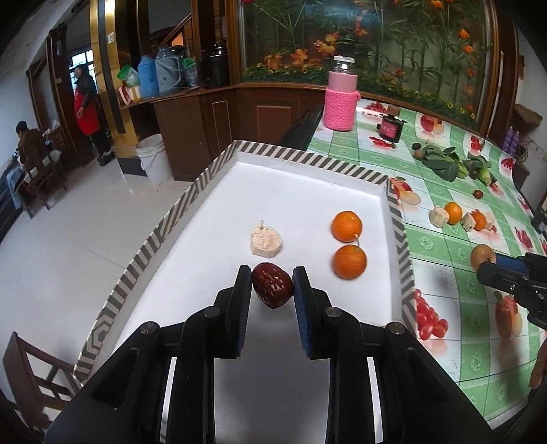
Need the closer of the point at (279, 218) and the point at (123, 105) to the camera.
The point at (279, 218) is the nearer one.
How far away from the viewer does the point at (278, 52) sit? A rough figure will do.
The depth is 100 centimeters.
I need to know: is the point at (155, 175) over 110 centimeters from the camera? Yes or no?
yes
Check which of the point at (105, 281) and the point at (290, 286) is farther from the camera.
The more distant is the point at (105, 281).
